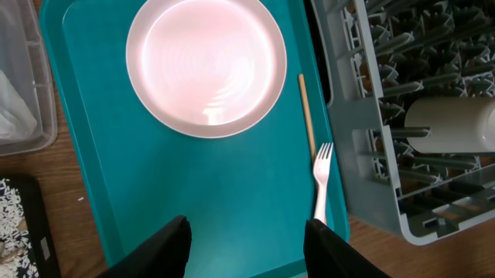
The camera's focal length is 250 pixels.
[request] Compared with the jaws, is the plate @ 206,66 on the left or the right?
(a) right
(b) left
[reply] b
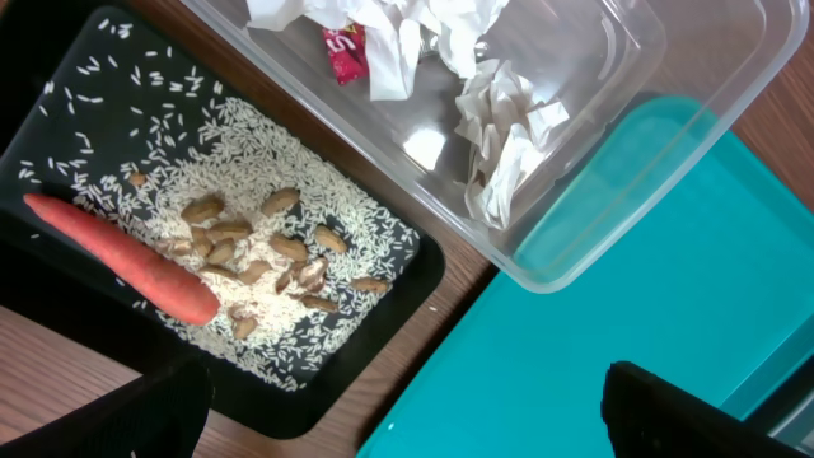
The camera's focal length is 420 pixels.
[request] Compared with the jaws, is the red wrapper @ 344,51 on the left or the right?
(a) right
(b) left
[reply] b
